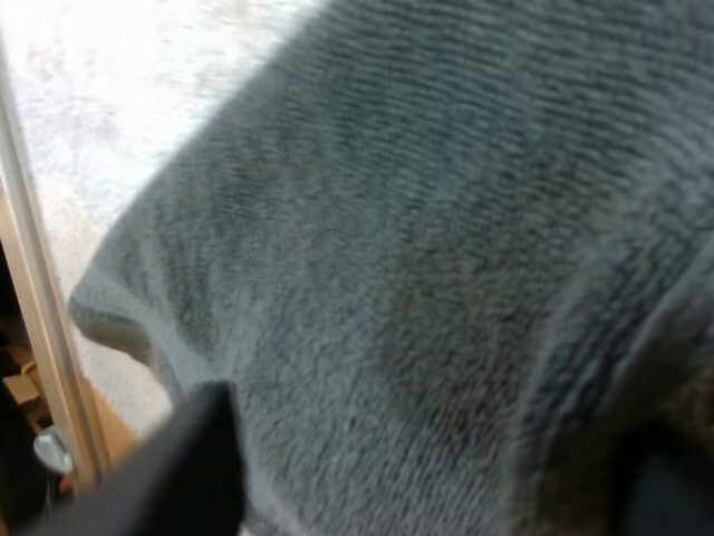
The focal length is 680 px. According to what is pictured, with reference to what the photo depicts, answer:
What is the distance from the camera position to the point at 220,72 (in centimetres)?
20.2

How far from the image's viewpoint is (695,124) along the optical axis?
0.092 meters

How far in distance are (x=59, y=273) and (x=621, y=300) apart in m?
0.417

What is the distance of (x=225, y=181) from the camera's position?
0.176m

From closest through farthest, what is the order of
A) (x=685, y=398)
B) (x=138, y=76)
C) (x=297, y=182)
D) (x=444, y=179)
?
(x=685, y=398)
(x=444, y=179)
(x=297, y=182)
(x=138, y=76)

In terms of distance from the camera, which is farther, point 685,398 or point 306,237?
point 306,237

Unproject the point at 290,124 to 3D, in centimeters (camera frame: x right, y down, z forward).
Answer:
(-1.7, -3.5, 15.3)

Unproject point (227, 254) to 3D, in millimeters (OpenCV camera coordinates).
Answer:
(-37, -7, 182)

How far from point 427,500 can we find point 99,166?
242 millimetres

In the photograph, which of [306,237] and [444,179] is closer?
[444,179]

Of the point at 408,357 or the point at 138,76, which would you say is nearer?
the point at 408,357

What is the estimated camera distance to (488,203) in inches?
4.63

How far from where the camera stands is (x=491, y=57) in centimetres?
11.2

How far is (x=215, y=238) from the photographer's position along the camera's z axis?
0.185m

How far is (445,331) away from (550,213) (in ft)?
0.104

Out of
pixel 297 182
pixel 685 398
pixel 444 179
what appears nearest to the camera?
pixel 685 398

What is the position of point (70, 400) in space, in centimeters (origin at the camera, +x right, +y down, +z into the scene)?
(-21.6, 9.0, 50.3)

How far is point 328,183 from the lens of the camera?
14.8 centimetres

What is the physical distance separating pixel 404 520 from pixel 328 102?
91mm

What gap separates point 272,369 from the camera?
17.3cm

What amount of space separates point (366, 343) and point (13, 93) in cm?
35.0

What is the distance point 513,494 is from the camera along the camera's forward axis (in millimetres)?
124
